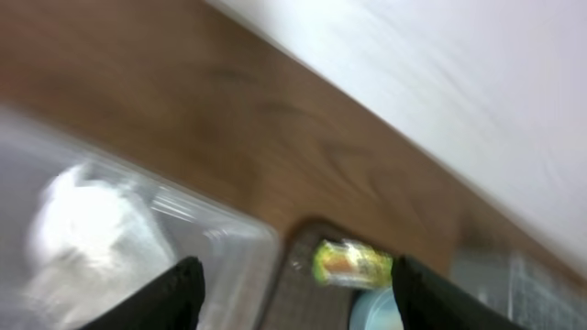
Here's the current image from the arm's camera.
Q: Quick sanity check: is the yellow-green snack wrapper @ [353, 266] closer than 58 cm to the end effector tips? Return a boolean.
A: True
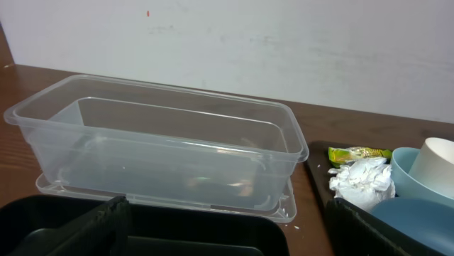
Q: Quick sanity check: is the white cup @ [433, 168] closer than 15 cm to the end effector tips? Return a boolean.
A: False
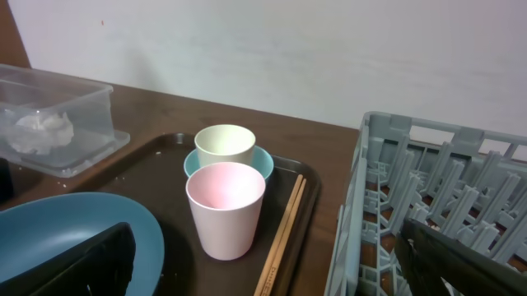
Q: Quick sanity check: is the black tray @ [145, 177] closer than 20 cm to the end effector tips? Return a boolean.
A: False
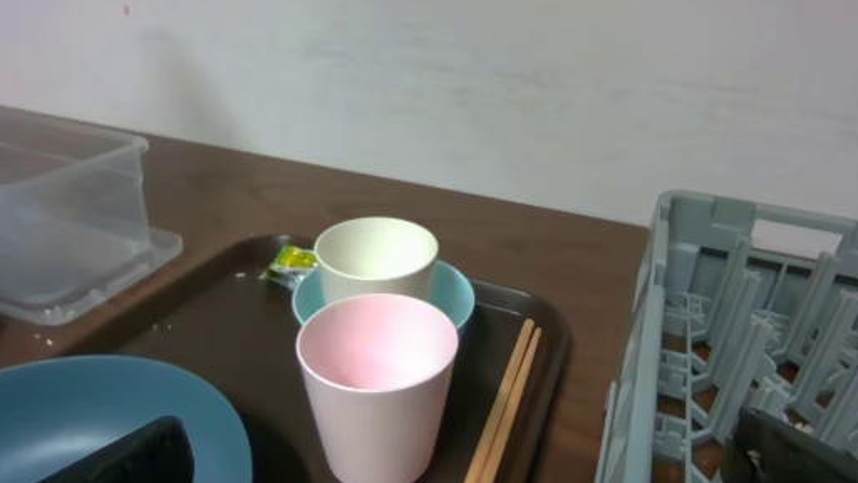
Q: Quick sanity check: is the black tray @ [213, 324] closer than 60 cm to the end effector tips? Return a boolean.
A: True
